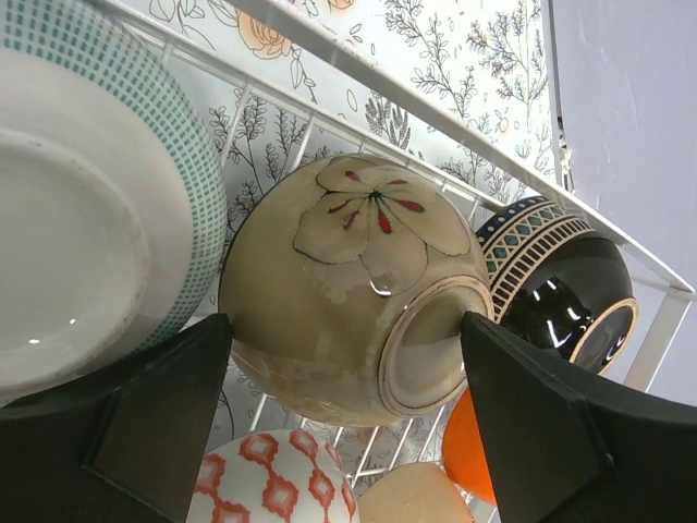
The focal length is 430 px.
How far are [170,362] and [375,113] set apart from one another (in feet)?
0.553

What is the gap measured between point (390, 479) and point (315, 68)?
0.225 m

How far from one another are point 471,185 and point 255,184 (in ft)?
0.493

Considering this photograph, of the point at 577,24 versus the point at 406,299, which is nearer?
the point at 406,299

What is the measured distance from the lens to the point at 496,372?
11.3 centimetres

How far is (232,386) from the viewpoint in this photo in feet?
0.748

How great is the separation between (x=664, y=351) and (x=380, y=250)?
0.255m

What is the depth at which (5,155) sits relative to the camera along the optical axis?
6.7 centimetres

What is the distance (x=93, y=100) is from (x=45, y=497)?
0.070 meters

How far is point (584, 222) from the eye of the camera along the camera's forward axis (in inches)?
7.81

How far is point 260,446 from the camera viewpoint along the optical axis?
181 mm

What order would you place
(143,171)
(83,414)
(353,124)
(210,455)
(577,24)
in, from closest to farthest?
(83,414), (143,171), (210,455), (353,124), (577,24)

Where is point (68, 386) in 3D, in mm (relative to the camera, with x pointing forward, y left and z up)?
(83, 55, -23)

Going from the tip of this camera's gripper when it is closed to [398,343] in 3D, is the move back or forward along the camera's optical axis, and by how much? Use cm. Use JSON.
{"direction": "back", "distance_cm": 2.2}

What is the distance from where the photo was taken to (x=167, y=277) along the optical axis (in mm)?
99

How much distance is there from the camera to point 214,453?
175mm

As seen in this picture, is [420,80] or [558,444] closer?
[558,444]

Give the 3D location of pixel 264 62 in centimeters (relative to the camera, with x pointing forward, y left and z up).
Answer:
(18.4, 3.7, 8.8)

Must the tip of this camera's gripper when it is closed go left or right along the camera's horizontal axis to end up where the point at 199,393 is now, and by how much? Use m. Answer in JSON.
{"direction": "left", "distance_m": 0.040}

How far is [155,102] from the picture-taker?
0.094 metres

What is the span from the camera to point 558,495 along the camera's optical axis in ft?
0.261

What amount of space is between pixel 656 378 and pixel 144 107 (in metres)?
0.515

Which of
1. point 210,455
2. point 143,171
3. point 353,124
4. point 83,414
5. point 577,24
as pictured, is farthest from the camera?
point 577,24

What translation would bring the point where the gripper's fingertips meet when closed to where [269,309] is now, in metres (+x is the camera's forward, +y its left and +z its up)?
(-0.021, 0.022, 0.006)

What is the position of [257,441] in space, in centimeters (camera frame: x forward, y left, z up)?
(18.2, 3.9, -7.5)

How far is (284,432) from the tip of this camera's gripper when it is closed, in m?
0.078

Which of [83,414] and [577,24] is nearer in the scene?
[83,414]
